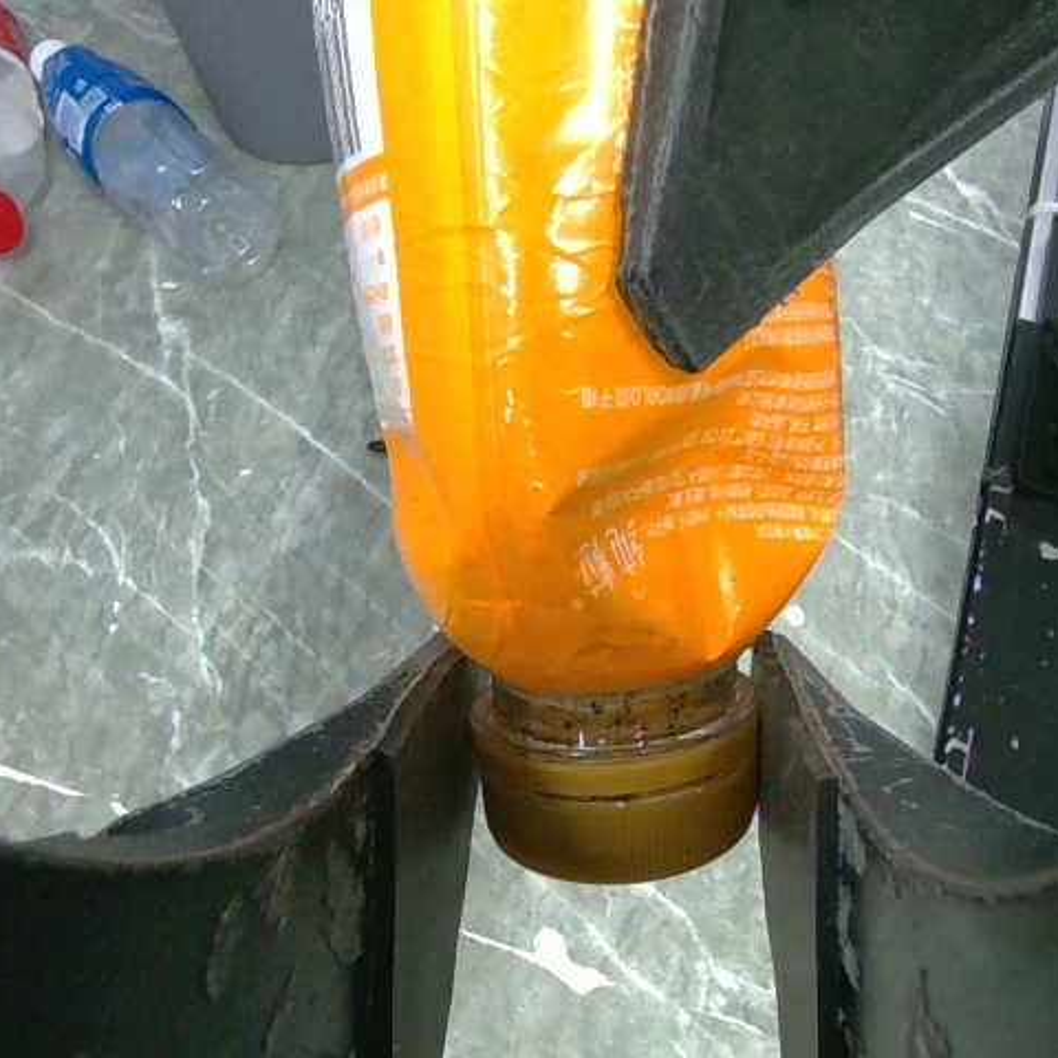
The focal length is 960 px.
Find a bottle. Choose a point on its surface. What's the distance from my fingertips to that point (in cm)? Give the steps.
Where the fingertips would meet: pixel (624, 647), depth ≈ 14.9 cm
Bottle: pixel (148, 159), depth ≈ 50.2 cm
Forward = object depth - fingertip depth = 50.2 - 14.9 = 35.3 cm
Right of the fingertips ≈ -26.8 cm
Down from the fingertips ≈ -21.7 cm
Straight-line distance = √(forward² + right² + down²) = √(35.3² + (-26.8)² + (-21.7)²) = 49.3 cm
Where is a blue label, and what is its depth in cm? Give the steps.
Location: (91, 82)
Opposite edges: (57, 133), (138, 75)
Span in pixels = √((138 - 57)² + (133 - 75)²) = 100 px
Physical span ≈ 5.5 cm
Distance = focal length · physical span / span in pixels = 960 · 5.5 / 100 = 52.8 cm
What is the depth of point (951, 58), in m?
0.097
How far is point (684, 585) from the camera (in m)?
0.108
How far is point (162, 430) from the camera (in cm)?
47.4
